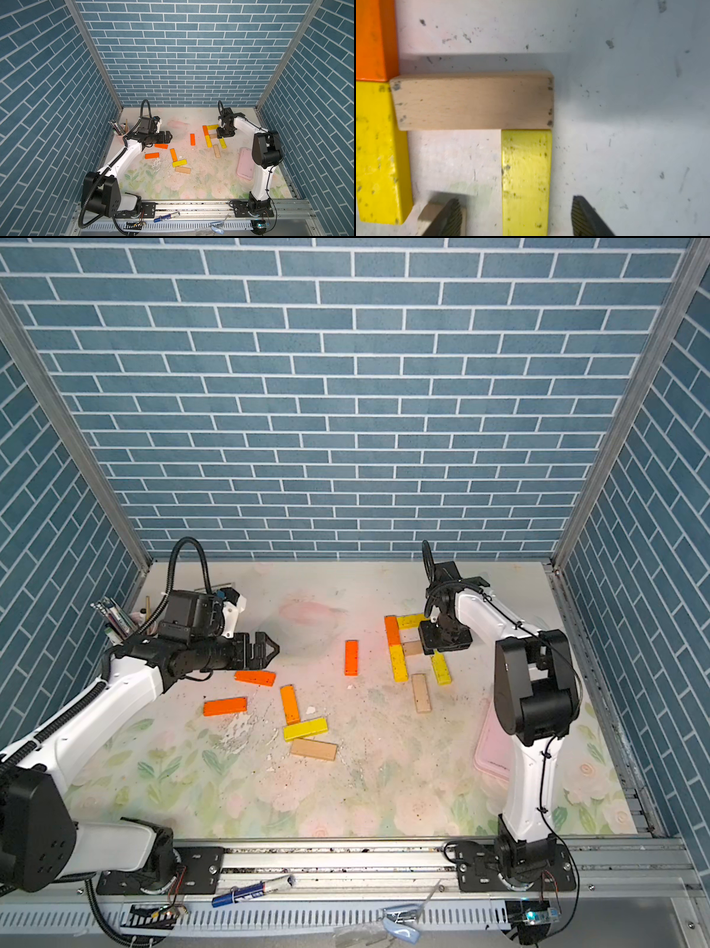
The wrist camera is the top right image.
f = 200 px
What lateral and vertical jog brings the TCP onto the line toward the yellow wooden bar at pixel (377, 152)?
Left 8.1 centimetres / up 0.1 centimetres.
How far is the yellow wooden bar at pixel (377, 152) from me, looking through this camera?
12.3 centimetres.
